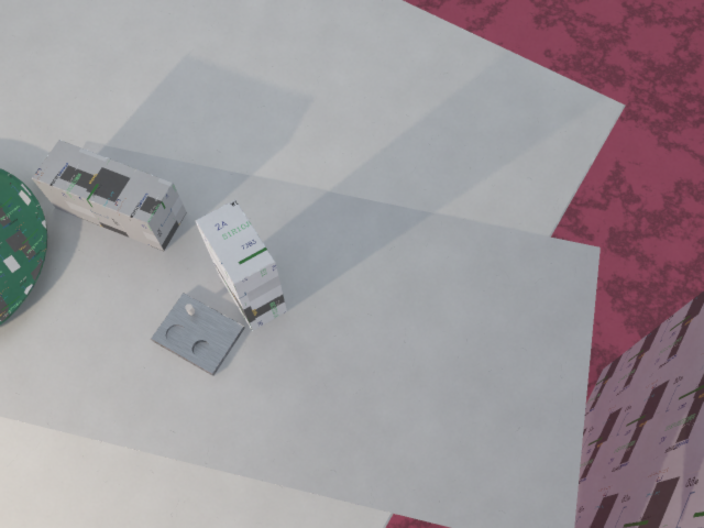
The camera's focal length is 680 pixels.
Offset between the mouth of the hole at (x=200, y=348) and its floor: 0.7cm
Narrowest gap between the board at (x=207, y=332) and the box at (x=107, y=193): 5.8cm
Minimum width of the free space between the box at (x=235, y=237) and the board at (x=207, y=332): 0.5cm
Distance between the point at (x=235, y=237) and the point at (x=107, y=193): 18.0cm
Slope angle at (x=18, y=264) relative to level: 2 degrees
